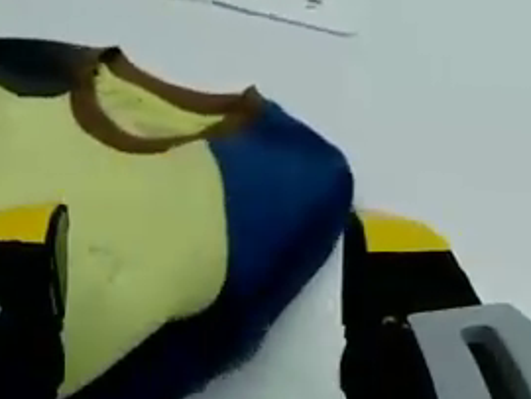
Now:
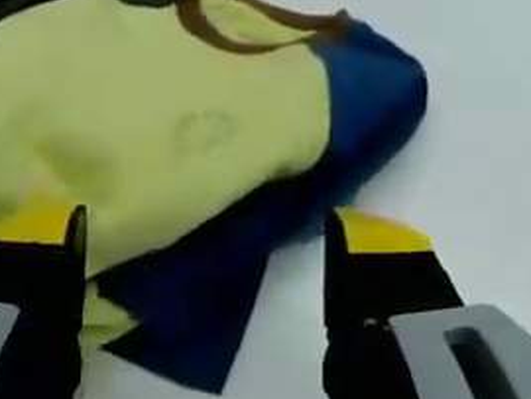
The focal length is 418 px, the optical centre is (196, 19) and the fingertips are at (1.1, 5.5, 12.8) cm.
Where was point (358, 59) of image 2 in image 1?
[272, 156]
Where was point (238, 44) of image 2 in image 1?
[136, 139]
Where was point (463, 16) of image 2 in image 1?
[396, 68]
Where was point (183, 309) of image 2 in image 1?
out of view
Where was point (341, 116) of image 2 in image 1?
[243, 236]
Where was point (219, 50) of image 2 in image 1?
[114, 149]
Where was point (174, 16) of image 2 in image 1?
[67, 108]
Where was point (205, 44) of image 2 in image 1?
[99, 142]
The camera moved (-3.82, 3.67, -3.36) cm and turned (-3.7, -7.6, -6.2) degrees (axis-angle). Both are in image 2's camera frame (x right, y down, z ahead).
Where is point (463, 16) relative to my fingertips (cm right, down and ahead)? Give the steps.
Same point in image 1: (396, 68)
Lens distortion: too large to triangulate
Depth by eye: about 27.1 cm
Right of the camera: about 20.2 cm
Down from the camera: about -0.2 cm
Offset = (right, down, depth) - fingertips = (20.2, -0.2, 27.1) - (1.1, 5.5, 12.8) = (19.1, -5.7, 14.3) cm
Between the fingers? no
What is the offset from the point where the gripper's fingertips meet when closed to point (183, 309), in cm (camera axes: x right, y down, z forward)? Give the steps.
Same point in image 1: out of view, so can't triangulate
Depth by eye: about 13.7 cm
Right of the camera: about -0.5 cm
Down from the camera: about 11.5 cm
Offset = (right, down, depth) - fingertips = (-0.5, 11.5, 13.7) - (1.1, 5.5, 12.8) = (-1.6, 6.0, 0.9) cm
Between the fingers? no
